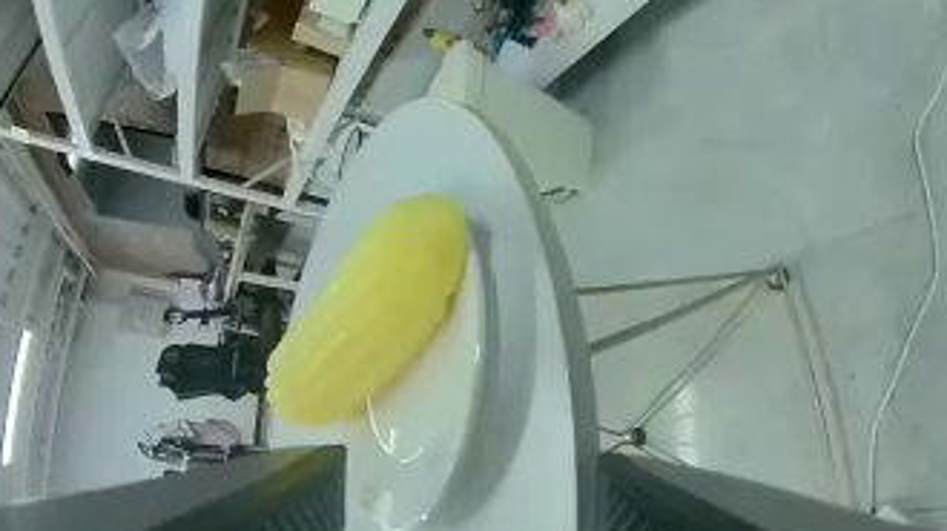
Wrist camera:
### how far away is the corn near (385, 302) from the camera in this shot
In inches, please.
Looks like 5.7 in.

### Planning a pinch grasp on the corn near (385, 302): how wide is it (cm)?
Maybe 4.2 cm.

